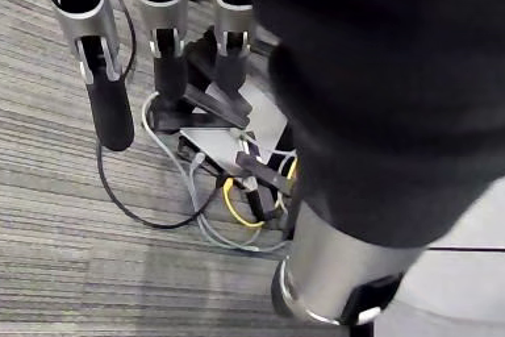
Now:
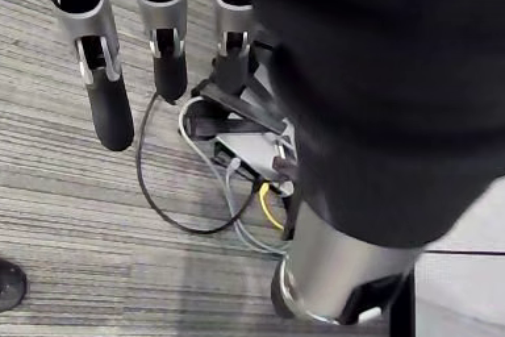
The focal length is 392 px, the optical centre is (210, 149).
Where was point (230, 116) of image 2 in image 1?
[195, 111]
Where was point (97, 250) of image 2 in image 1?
[54, 244]
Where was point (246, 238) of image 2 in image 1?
[209, 234]
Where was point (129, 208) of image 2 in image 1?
[89, 202]
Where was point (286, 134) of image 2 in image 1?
[249, 130]
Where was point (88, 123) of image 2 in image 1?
[47, 113]
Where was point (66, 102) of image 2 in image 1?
[23, 90]
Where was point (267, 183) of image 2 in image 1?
[231, 178]
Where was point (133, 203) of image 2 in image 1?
[93, 196]
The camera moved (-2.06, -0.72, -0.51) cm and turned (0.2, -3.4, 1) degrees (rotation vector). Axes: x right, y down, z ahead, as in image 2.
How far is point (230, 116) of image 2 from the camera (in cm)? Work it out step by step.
In image 1: (195, 111)
Lens distortion: small
Corrected for the turn = (195, 111) rotated by (-0.2, 3.4, -1) degrees = (218, 112)
Parallax in x = 218 − 230 = -12 px
Pixels from centre = 218 − 210 = 8 px
Depth = (focal length × move right − pixels from centre × move ahead) ÷ parallax = (392 × (-2.06) − 8 × (-0.51)) ÷ (-12) = (-807.52 − (-4.08)) ÷ (-12) = -803.44 ÷ (-12) = 67.0 cm
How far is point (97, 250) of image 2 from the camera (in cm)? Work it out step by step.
In image 1: (54, 244)
Lens distortion: small
Corrected for the turn = (54, 244) rotated by (-0.2, 3.4, -1) degrees = (82, 246)
Parallax in x = 82 − 97 = -15 px
Pixels from centre = 82 − 210 = -128 px
Depth = (focal length × move right − pixels from centre × move ahead) ÷ parallax = (392 × (-2.06) − (-128) × (-0.51)) ÷ (-15) = (-807.52 − 65.28) ÷ (-15) = -872.8 ÷ (-15) = 58.2 cm
